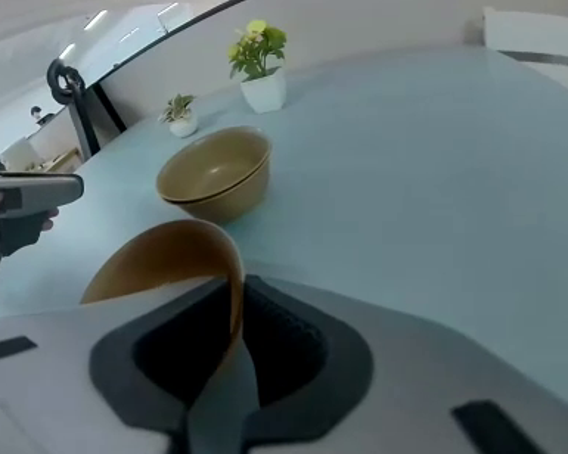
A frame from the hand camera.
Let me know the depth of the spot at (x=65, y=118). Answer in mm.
approx. 761 mm
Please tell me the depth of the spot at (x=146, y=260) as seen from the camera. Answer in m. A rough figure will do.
approx. 0.14 m
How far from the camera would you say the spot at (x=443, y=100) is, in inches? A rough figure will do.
approx. 10 in
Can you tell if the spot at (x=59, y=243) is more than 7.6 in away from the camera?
yes
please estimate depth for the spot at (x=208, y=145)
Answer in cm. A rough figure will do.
approx. 22 cm
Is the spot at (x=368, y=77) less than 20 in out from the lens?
yes
